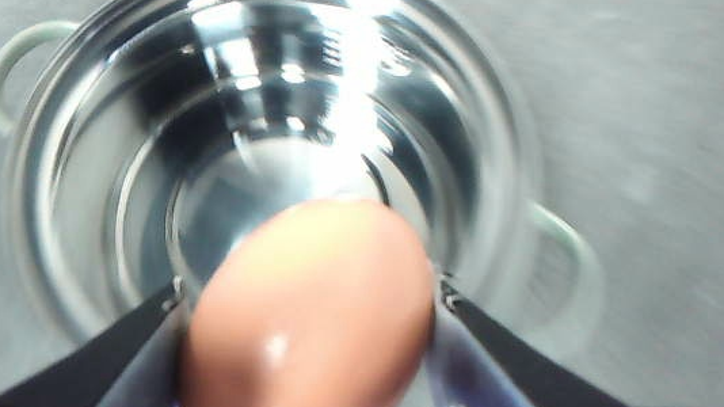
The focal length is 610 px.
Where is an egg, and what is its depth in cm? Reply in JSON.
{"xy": [309, 330], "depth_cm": 10.1}
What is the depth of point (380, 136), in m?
0.360
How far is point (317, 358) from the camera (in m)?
0.098
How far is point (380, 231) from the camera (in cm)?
11.8
